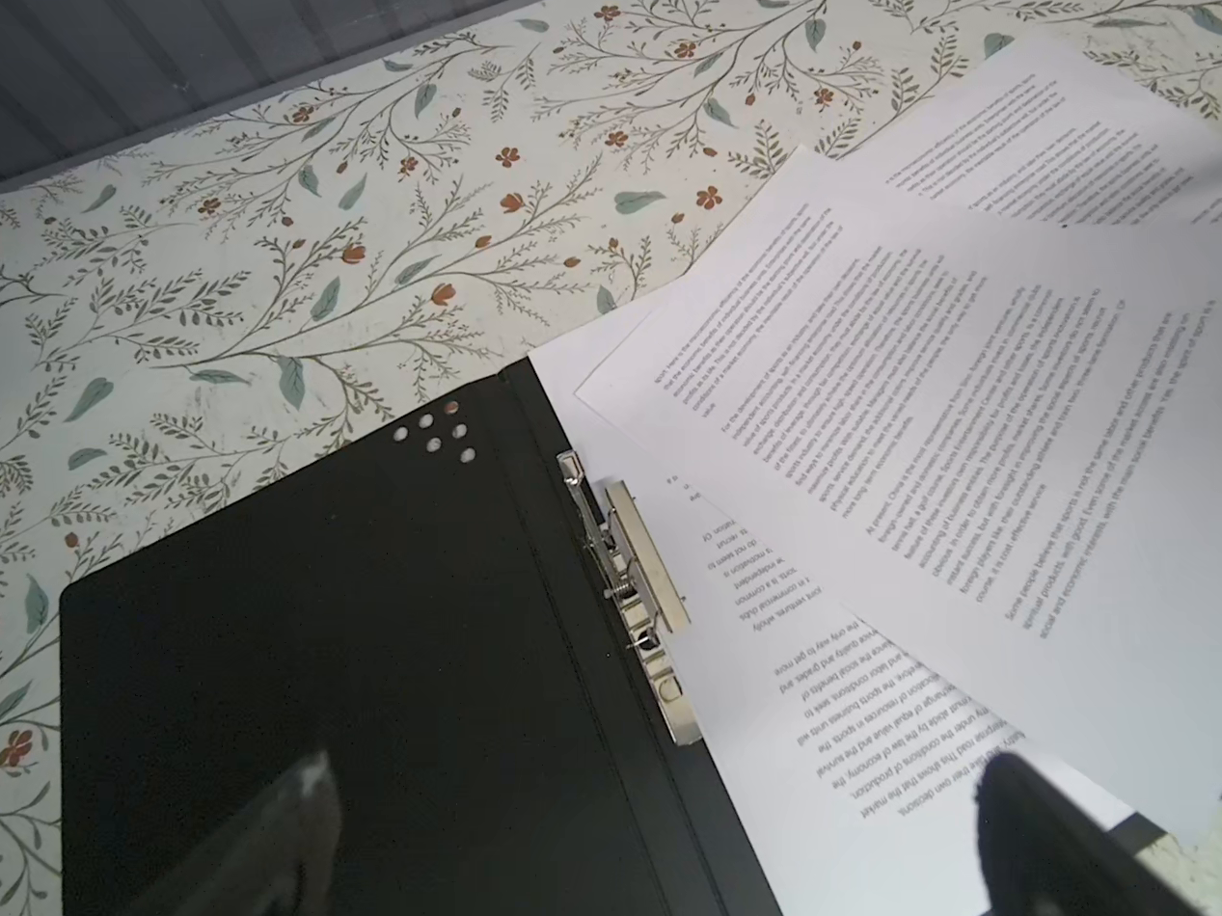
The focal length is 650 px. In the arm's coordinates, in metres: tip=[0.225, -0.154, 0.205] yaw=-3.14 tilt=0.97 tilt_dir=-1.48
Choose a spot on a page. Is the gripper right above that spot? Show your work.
Page: at (965, 403)
Going straight down, the gripper lands at: (709, 798)
Gap right in the picture ≈ 0.135 m
Gap up in the picture ≈ 0.160 m
Picture right, in the arm's axes = (cos(yaw), sin(yaw)) = (cos(-3.14), sin(-3.14)) = (-1.000, -0.002)
Picture up, in the arm's axes = (-sin(yaw), cos(yaw)) = (0.002, -1.000)
Move = gap right × picture right + gap up × picture up = 0.135 × (-1.000, -0.002) + 0.160 × (0.002, -1.000) = (-0.135, -0.160) m
Target = tip + move = (0.225, -0.154) + (-0.135, -0.160) = (0.090, -0.314) m
Distance to move = √((-0.135)² + (-0.160)²) = 0.209 m
Lined up (within 0.02 m)? 0.209 ≥ 0.02, so no
